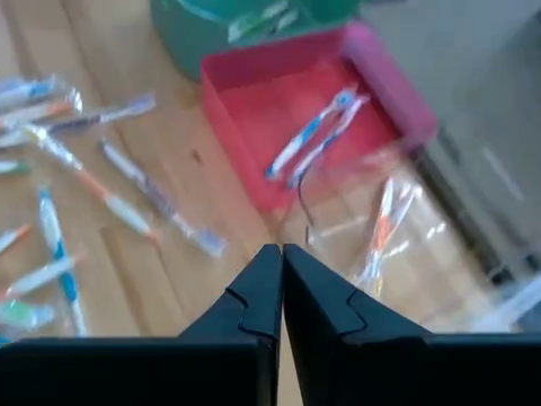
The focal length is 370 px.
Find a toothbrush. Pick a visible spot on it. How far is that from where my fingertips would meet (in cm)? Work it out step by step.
Where the fingertips would meet: at (290, 263), depth ≈ 10.9 cm
Toothbrush: at (202, 237), depth ≈ 38.9 cm
Forward = object depth - fingertip depth = 38.9 - 10.9 = 28.0 cm
Right of the fingertips ≈ -6.5 cm
Down from the fingertips ≈ 2.1 cm
Distance = sqrt(forward^2 + right^2 + down^2) = sqrt(28.0^2 + (-6.5)^2 + 2.1^2) = 28.8 cm
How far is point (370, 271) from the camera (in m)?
0.40
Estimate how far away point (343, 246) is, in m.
0.43
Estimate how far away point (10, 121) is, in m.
0.39
